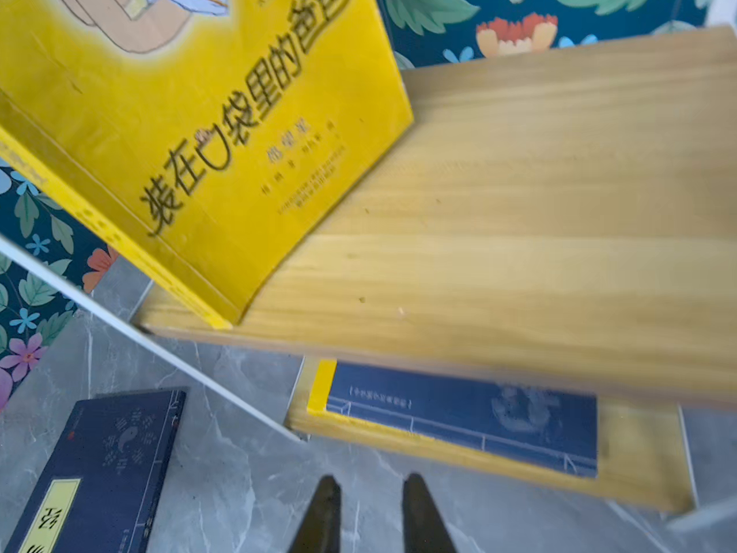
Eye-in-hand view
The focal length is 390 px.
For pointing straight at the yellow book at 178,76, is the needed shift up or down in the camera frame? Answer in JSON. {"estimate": "up"}
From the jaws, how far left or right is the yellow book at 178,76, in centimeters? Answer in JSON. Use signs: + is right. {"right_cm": -7}
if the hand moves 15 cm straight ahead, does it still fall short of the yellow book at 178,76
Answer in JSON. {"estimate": false}
